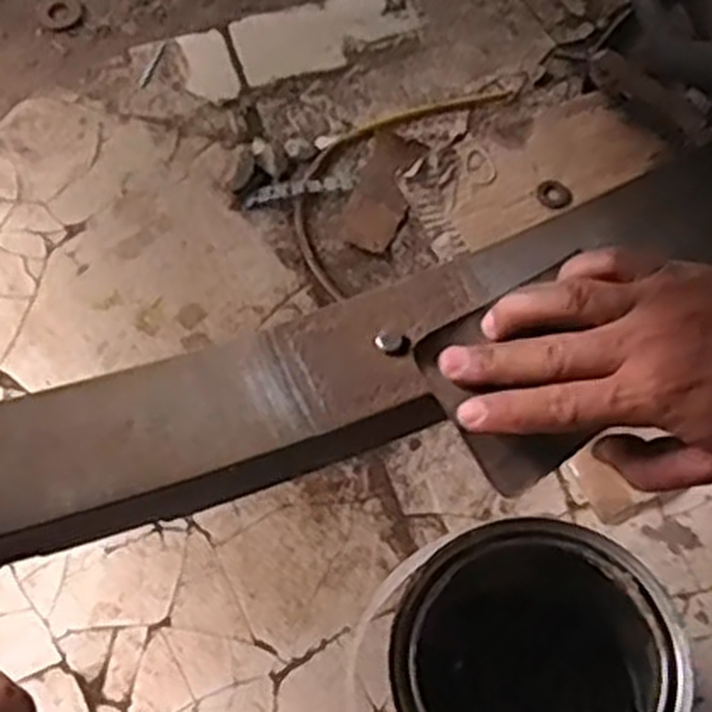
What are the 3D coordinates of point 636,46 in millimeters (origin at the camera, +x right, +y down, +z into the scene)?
(248, -273, 856)

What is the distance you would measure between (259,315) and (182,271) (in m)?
0.07

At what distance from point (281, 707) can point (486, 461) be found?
284 millimetres

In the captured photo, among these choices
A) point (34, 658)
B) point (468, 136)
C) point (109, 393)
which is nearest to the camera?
point (109, 393)

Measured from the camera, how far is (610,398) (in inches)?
16.13

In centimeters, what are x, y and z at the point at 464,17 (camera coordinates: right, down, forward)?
(10.0, -31.1, 89.9)

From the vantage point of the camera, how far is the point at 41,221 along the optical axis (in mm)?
815

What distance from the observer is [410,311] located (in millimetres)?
469

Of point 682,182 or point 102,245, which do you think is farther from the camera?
point 102,245

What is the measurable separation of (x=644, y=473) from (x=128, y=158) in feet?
1.87

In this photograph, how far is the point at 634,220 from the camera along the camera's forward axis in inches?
19.23

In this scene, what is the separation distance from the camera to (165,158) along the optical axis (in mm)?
844

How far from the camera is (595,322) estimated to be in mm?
428

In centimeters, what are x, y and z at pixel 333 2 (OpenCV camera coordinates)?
(-2.0, -32.9, 91.2)

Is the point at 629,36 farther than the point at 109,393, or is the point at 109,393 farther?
the point at 629,36

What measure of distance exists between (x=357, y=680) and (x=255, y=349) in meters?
0.28

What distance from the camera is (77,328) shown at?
0.77 m

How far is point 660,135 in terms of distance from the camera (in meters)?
0.82

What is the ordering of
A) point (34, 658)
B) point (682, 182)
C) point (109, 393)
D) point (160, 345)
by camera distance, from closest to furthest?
point (109, 393)
point (682, 182)
point (34, 658)
point (160, 345)

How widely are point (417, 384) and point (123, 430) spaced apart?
0.440 feet

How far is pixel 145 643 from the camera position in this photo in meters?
0.65

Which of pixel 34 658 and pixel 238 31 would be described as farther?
pixel 238 31

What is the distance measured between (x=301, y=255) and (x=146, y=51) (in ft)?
0.88
